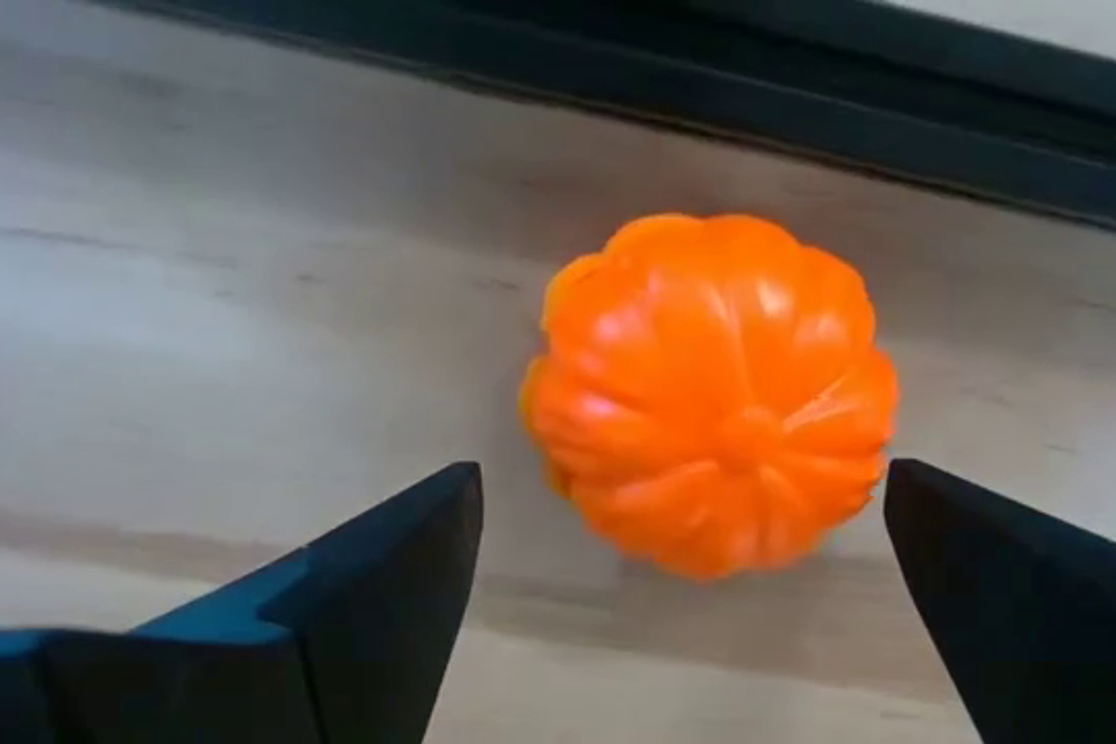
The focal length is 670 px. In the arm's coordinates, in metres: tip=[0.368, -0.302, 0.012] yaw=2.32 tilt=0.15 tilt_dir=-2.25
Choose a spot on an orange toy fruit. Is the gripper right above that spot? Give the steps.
Orange toy fruit: at (709, 391)
Going straight down, the gripper lands at: (692, 490)
Gap right in the image ≈ 0.001 m
Gap up in the image ≈ 0.021 m
Image right, in the arm's axes = (cos(yaw), sin(yaw)) = (cos(2.32), sin(2.32)) = (-0.681, 0.732)
Image up, in the arm's axes = (-sin(yaw), cos(yaw)) = (-0.732, -0.681)
Move = gap right × image right + gap up × image up = 0.001 × (-0.681, 0.732) + 0.021 × (-0.732, -0.681) = (-0.016, -0.014) m
Goal = tip + move = (0.368, -0.302) + (-0.016, -0.014) = (0.352, -0.316) m
Distance to move = √((-0.016)² + (-0.014)²) = 0.021 m
Lined up (within 0.02 m)? 0.021 ≥ 0.02, so no
